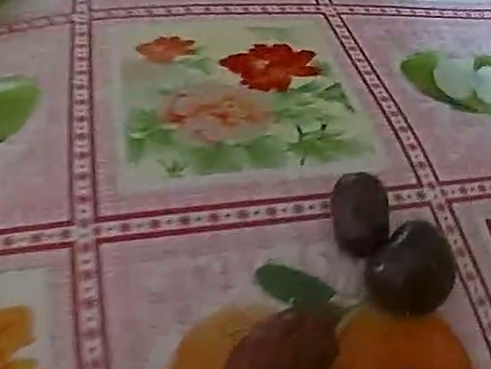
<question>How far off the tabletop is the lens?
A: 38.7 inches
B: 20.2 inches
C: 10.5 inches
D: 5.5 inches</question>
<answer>D</answer>
